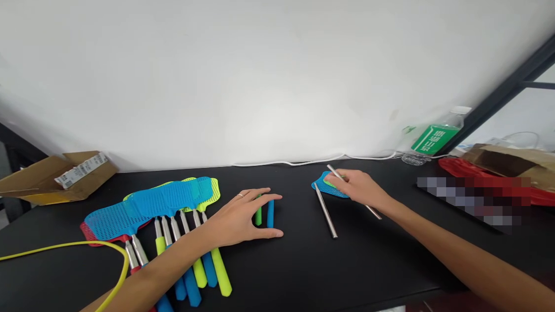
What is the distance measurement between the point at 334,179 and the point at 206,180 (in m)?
0.311

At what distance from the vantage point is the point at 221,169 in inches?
19.25

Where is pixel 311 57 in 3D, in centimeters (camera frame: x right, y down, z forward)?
(9.2, -34.3, 43.5)

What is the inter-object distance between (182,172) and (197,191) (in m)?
0.158

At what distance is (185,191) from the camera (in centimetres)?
36.4

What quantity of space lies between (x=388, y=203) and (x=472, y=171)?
0.378 meters

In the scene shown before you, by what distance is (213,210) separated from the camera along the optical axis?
1.084 feet

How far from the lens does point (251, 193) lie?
315 mm

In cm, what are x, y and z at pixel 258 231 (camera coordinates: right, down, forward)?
(-3.0, 16.7, 25.4)

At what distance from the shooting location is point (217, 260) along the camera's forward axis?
23.0 centimetres

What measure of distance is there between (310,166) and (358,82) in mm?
338

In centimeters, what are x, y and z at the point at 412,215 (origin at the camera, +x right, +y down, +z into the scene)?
(22.0, 12.9, 24.8)

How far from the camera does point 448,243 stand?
0.709 feet

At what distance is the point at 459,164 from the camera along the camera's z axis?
17.74 inches

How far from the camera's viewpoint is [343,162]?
54.1cm

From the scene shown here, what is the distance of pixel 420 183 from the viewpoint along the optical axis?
0.406 m
